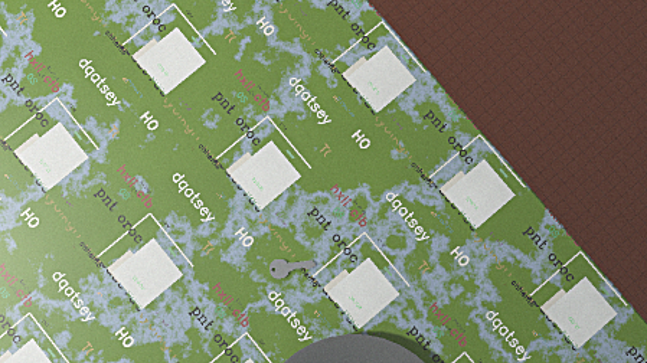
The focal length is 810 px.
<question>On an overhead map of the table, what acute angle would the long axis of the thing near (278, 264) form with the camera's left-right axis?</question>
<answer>7°</answer>
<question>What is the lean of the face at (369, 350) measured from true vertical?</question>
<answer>70°</answer>
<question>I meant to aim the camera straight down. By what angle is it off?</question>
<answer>2°</answer>
